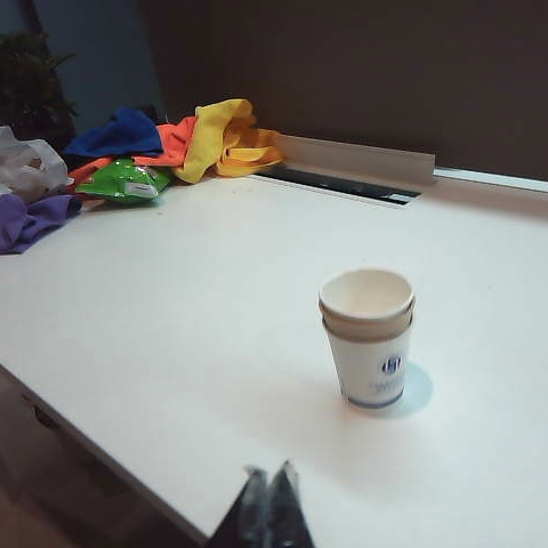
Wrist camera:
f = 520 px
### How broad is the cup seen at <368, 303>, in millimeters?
It measures about 63 millimeters.

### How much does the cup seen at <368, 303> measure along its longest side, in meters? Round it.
0.12 meters, roughly.

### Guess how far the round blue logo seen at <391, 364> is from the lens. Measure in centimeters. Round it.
It's 41 centimeters away.

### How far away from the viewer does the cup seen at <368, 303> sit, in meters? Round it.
The camera is 0.45 meters from the cup seen at <368, 303>.

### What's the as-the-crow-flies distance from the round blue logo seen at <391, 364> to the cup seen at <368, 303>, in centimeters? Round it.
Best guess: 6 centimeters.

